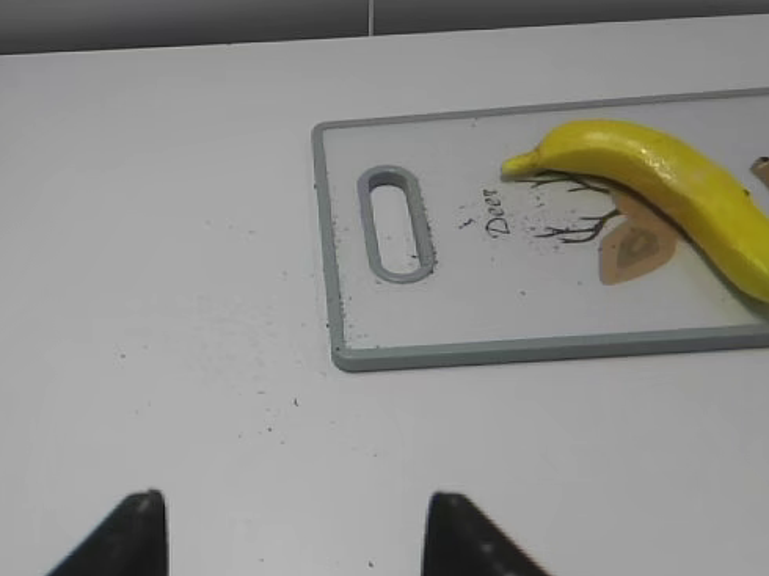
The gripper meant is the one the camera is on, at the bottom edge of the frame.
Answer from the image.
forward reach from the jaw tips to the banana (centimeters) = 34.4
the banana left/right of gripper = right
